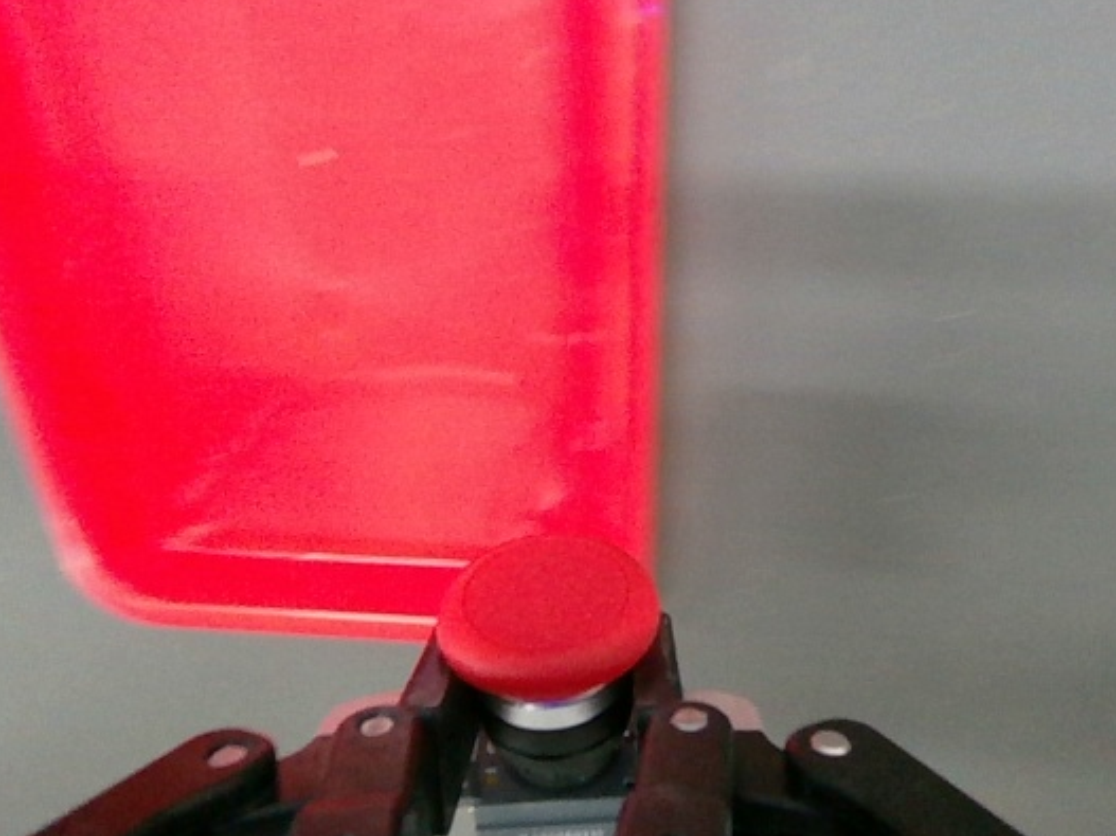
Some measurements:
Q: Could you tell me whether the red-capped button would fit into a gap 2cm wide?
a) No
b) Yes
A: a) No
Q: In terms of depth, which comes first from the camera: the red tray or the red-capped button?
a) the red-capped button
b) the red tray
A: a) the red-capped button
